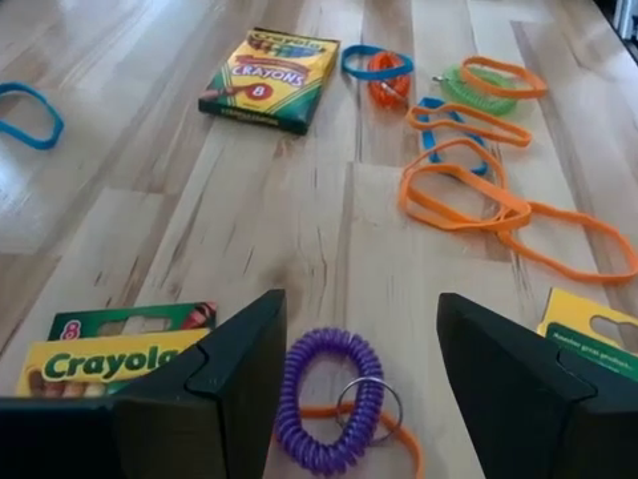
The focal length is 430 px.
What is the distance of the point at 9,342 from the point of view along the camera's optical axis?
0.180 m

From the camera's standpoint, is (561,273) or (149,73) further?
(149,73)

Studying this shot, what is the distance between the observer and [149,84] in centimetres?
30.3

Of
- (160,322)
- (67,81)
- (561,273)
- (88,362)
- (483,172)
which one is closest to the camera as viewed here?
(88,362)

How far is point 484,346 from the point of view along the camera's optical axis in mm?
80

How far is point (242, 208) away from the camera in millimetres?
233

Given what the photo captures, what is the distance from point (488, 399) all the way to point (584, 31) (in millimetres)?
424

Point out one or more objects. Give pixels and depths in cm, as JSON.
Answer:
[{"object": "purple coil", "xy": [324, 398], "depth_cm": 17.0}]

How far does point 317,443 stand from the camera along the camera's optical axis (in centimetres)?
14.5

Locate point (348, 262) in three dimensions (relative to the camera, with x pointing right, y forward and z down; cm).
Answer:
(1.5, 21.3, 1.2)

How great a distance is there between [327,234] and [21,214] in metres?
0.160

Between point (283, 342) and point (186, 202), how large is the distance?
6.15 inches

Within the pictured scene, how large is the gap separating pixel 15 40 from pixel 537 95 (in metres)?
0.395

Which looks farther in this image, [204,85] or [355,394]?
[204,85]

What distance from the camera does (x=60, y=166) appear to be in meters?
0.248

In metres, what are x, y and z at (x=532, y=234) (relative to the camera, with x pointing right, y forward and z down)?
(0.114, 0.228, -0.002)

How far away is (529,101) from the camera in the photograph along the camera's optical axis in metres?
0.306

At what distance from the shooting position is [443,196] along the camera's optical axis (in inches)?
9.60
